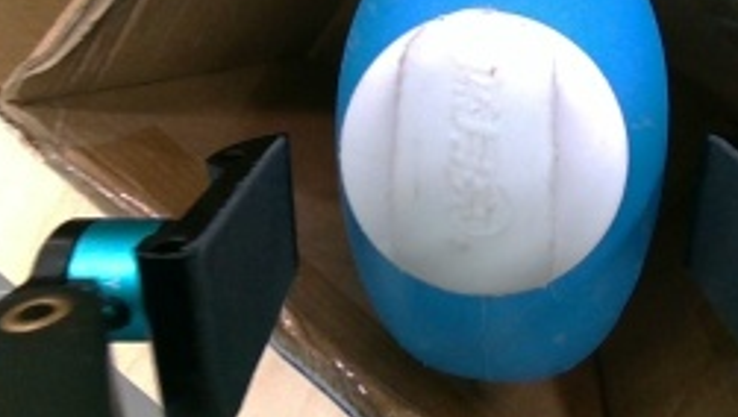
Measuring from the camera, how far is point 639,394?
6.82 inches

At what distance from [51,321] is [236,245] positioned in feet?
0.073

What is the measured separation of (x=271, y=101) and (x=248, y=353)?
0.407ft

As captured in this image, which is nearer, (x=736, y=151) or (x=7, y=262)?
(x=736, y=151)

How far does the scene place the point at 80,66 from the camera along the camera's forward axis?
122 millimetres

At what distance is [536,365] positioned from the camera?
4.44 inches

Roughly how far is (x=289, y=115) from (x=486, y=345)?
113 mm

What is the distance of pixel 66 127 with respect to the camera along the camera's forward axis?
0.398ft

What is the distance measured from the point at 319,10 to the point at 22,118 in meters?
0.139

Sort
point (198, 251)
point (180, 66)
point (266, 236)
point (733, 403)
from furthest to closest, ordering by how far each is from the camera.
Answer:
1. point (180, 66)
2. point (733, 403)
3. point (266, 236)
4. point (198, 251)

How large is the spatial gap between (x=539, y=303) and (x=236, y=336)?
0.154ft

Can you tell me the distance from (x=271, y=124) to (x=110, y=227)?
4.09 inches

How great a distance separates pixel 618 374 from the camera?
0.190 m

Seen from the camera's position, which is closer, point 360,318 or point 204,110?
point 360,318

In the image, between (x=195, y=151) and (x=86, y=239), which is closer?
(x=86, y=239)

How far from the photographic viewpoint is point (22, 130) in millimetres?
117

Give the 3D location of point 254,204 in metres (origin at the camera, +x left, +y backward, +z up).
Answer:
(0.015, -0.089, 0.001)

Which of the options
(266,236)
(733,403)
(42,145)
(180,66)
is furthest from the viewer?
(180,66)

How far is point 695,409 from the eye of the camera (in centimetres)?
14.8

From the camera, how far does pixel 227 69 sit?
0.194 m

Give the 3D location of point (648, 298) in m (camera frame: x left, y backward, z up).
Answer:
(-0.095, -0.210, -0.031)

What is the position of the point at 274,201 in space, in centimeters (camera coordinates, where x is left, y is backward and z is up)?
(1.4, -9.7, 0.1)

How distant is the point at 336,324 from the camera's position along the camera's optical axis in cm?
12.9
